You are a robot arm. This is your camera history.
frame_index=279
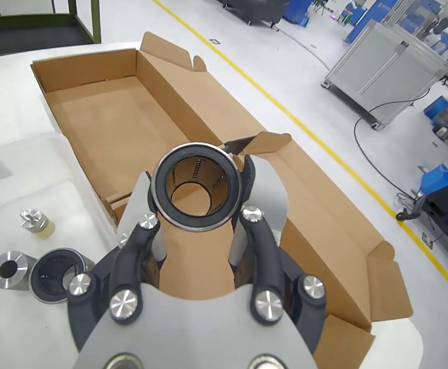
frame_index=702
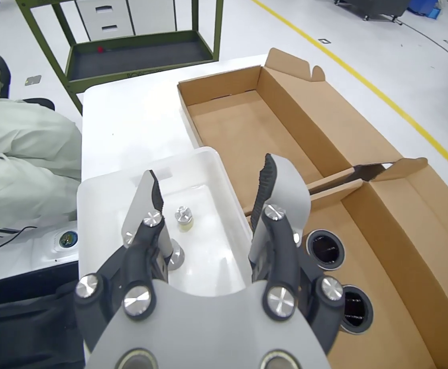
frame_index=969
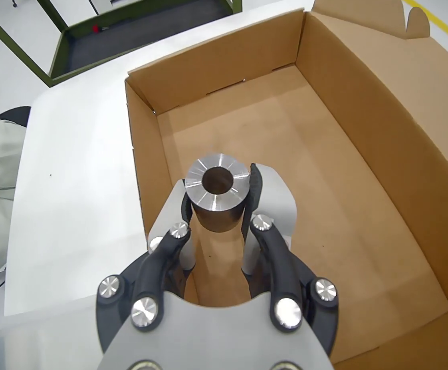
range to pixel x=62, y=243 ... 224 mm
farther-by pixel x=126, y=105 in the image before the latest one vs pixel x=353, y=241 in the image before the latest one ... 135 mm
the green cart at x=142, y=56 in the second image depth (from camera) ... 887 mm
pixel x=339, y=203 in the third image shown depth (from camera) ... 180 mm
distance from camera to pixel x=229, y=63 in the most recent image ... 225 mm
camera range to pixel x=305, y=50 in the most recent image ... 218 mm
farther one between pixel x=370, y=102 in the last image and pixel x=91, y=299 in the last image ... Pixel x=91, y=299 in the last image
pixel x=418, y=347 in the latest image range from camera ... 119 mm
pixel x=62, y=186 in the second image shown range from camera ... 507 mm
